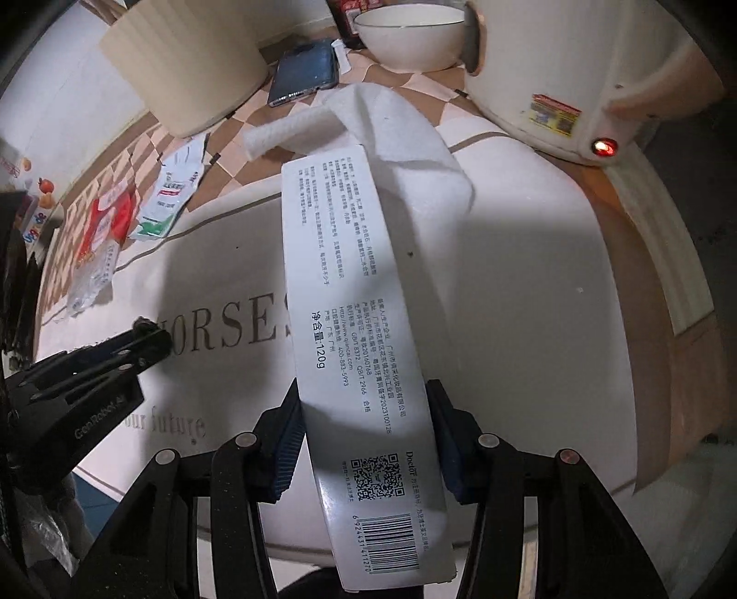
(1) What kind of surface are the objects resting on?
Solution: They are on a table with a brown checkered pattern and a large pale area with printed lettering.
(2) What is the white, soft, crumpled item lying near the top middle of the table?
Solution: It is a white cloth.
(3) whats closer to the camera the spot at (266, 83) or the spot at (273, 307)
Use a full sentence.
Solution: For the spot at (266, 83) versus the spot at (273, 307), closer to the camera is the spot at (273, 307).
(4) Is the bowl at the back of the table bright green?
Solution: No, the bowl is white.
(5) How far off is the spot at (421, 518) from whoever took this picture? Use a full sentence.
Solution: In this image, the depth of the spot at (421, 518) is roughly 7.9 cm.
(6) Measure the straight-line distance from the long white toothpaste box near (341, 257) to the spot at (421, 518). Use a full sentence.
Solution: In the real scene, the long white toothpaste box near (341, 257) and the spot at (421, 518) are separated by 10.3 cm, point to point.
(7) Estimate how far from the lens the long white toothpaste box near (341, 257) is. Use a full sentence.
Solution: The long white toothpaste box near (341, 257) is at a depth of 11.1 cm.
